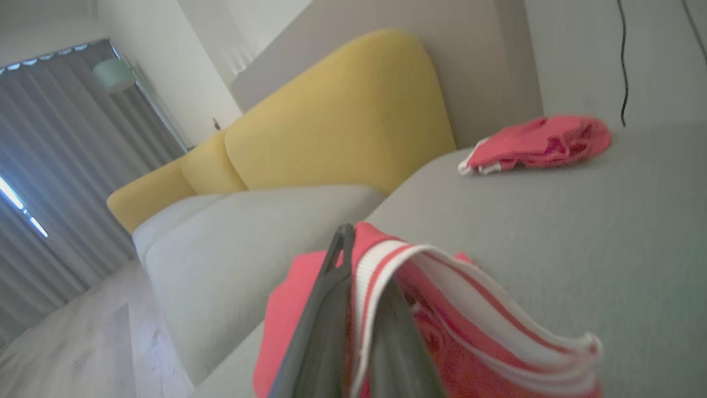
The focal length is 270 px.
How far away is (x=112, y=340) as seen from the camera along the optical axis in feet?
4.403

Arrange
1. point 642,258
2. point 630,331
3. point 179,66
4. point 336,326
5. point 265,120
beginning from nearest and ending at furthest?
point 336,326
point 630,331
point 642,258
point 265,120
point 179,66

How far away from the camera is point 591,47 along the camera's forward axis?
2.312 feet

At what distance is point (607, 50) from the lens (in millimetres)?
688

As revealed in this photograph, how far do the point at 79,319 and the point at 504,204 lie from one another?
9.199 ft

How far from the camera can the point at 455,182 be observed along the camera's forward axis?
1.431ft

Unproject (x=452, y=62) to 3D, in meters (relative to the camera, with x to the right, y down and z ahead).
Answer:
(0.276, -0.417, 0.747)

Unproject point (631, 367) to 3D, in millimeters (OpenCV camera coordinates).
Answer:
(165, 93, 149)

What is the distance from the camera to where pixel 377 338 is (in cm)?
6.5

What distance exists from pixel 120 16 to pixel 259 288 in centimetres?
294.7

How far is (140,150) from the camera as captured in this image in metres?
2.850

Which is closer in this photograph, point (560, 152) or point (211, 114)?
point (560, 152)

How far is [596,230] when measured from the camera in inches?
9.49

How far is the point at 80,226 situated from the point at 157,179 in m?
1.175

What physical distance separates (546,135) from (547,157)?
0.100ft

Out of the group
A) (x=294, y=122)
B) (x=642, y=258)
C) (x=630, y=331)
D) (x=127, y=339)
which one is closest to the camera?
(x=630, y=331)

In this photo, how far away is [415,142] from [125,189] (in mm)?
2514

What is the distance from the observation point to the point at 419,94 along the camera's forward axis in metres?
0.711

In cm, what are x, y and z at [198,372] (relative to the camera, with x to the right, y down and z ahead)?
(-26.2, 27.2, 44.1)

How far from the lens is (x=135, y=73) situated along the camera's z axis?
2.439 m

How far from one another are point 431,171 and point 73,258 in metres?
3.553

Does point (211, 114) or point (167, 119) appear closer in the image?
point (211, 114)

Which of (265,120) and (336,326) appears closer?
(336,326)
